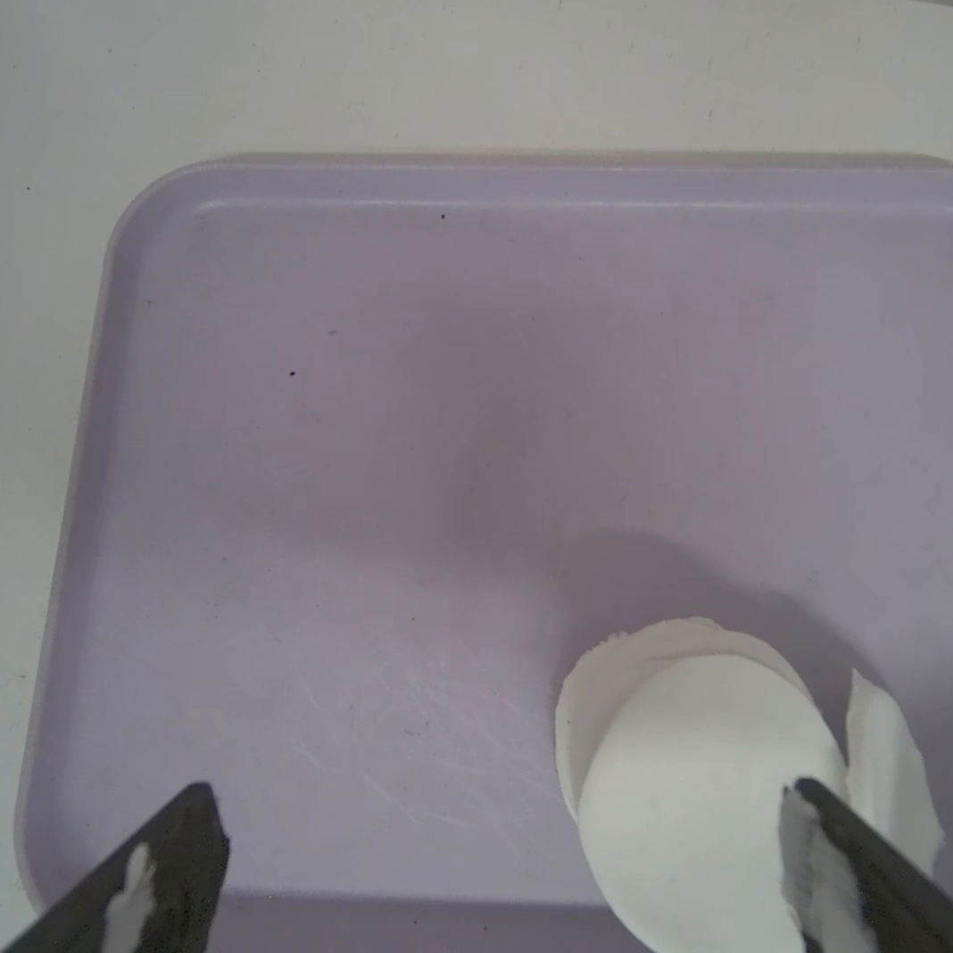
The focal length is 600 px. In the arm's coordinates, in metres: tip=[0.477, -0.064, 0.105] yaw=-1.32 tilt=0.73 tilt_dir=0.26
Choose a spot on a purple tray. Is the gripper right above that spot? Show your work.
Purple tray: at (400, 438)
Spot straight below the gripper: (460, 700)
Error right in the image ≈ -0.019 m
Error up in the image ≈ 0.078 m
Image right, in the arm's axes = (cos(yaw), sin(yaw)) = (cos(-1.32), sin(-1.32)) = (0.248, -0.969)
Image up, in the arm's axes = (-sin(yaw), cos(yaw)) = (0.969, 0.248)
Move = error right × image right + error up × image up = -0.019 × (0.248, -0.969) + 0.078 × (0.969, 0.248) = (0.071, 0.038) m
Goal = tip + move = (0.477, -0.064) + (0.071, 0.038) = (0.548, -0.026) m
Distance to move = √(0.071² + 0.038²) = 0.081 m
Lined up (within 0.02 m)? 0.081 ≥ 0.02, so no
